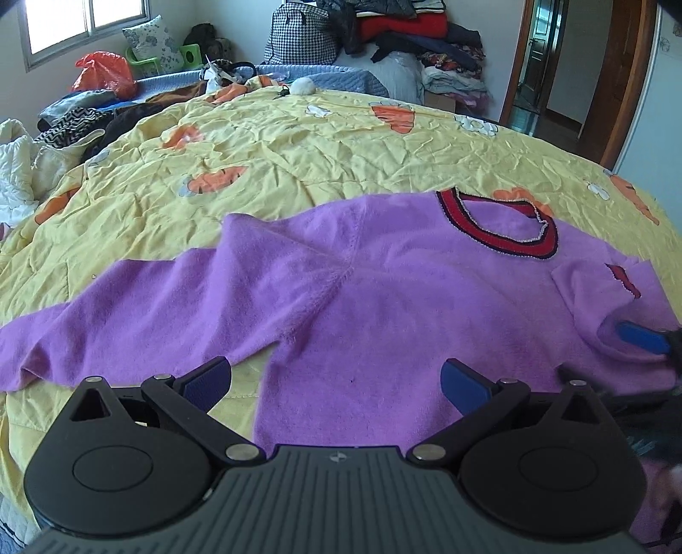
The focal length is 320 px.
* **lens-to-point at <285, 275> distance:** 27 centimeters
* **farther target (the point at <279, 39>, the point at <243, 40>):** the point at <243, 40>
* **camera-to-point at <501, 315> distance:** 26 centimeters
* **distance between the point at <499, 49> and the point at <382, 315>:** 248 centimeters
* **the point at <499, 49> distance from lens:** 160 centimeters
* **the point at <175, 96> depth:** 76 centimeters
* **range to the point at <382, 315>:** 26 centimeters
